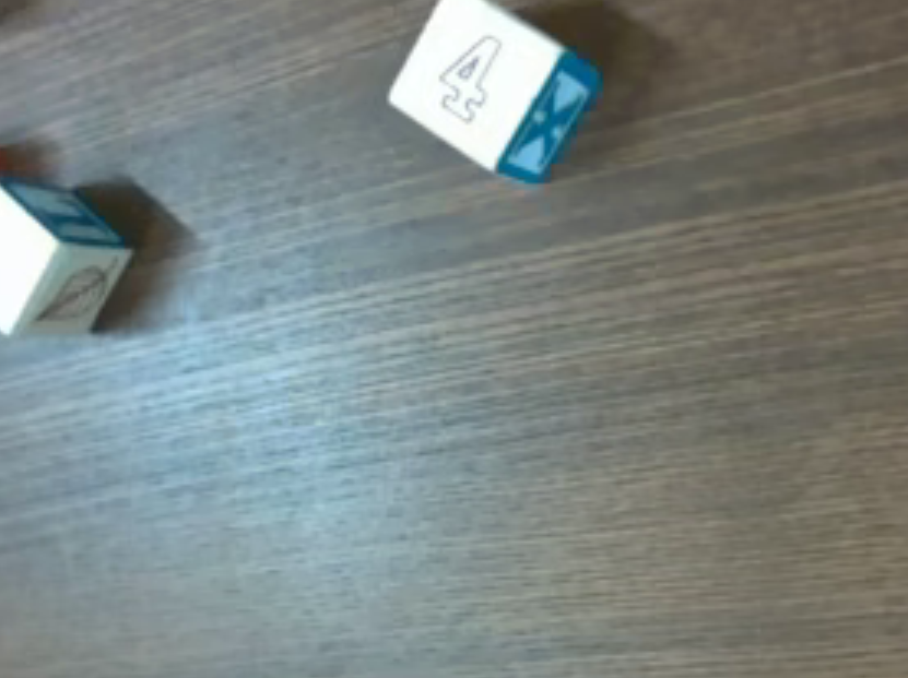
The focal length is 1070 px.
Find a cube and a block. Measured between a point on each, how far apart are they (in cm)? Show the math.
Cube: at (37, 257), depth ~ 26.9 cm
Block: at (496, 90), depth ~ 22.7 cm
Offset across the image ~ 12.2 cm
Depth offset = 26.9 - 22.7 = 4.2 cm
Straight-line distance = sqrt(offset across the image**2 + depth offset**2) = sqrt(12.2**2 + 4.2**2) = 12.9 cm
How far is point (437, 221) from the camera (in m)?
0.27
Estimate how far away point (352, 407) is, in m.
0.28
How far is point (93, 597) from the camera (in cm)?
31.1
